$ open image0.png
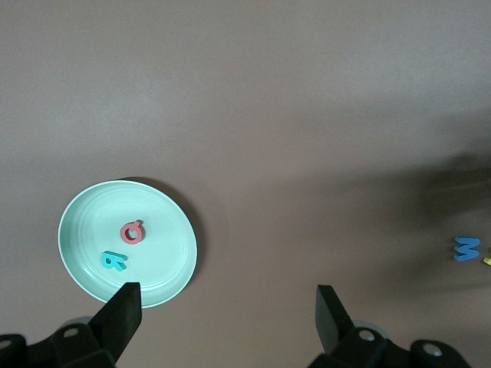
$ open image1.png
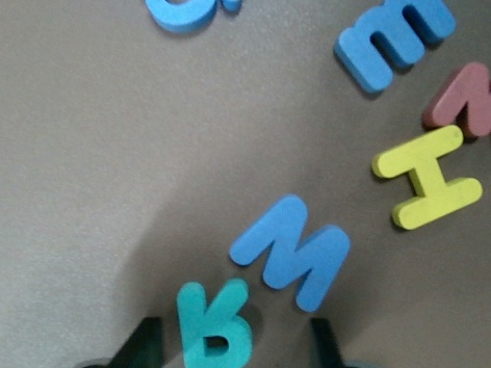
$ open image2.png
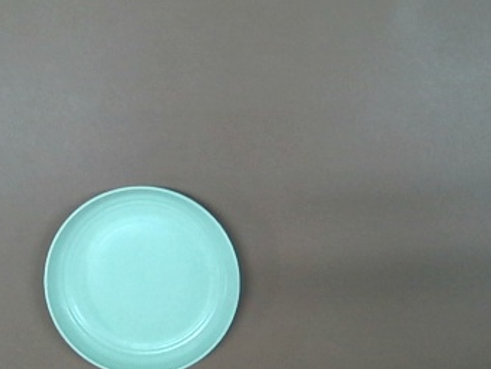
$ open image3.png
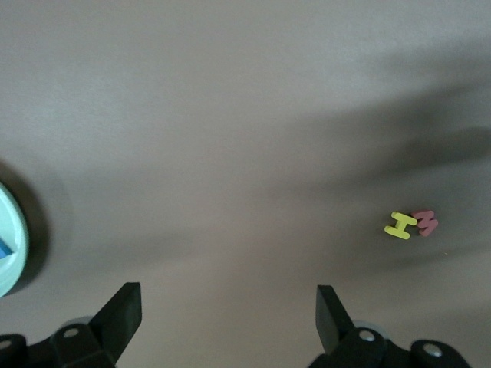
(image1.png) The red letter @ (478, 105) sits 13.8 centimetres from the camera.
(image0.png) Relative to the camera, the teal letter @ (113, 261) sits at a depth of 44.5 centimetres.
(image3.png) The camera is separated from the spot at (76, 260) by 37.5 centimetres.
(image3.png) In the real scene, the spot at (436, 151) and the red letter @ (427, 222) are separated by 9.1 centimetres, point to point.
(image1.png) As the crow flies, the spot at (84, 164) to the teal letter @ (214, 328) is 7.6 centimetres.
